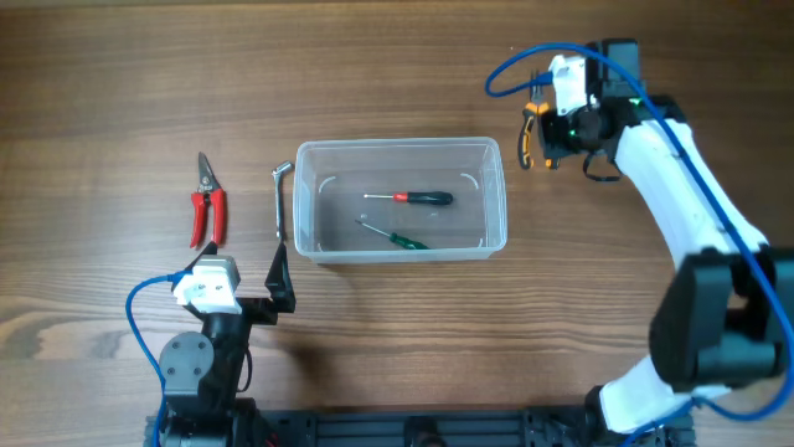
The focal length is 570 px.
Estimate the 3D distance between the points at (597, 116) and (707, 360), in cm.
27.4
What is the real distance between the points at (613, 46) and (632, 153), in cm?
14.3
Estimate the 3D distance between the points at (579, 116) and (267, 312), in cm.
46.2
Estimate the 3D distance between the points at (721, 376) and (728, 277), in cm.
9.1
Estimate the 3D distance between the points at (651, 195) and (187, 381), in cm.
49.5
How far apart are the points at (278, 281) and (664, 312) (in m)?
0.424
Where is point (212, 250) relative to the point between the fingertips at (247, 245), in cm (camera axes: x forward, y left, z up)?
0.5, 4.8, -0.7
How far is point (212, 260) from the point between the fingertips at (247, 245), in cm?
5.3
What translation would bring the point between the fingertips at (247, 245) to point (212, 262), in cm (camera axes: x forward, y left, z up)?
0.6, 4.8, -2.4
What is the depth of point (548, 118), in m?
0.764
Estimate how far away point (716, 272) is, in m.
0.436
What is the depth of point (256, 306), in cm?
67.5
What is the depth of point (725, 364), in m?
0.461
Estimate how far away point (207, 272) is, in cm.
75.5
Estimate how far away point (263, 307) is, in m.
0.682
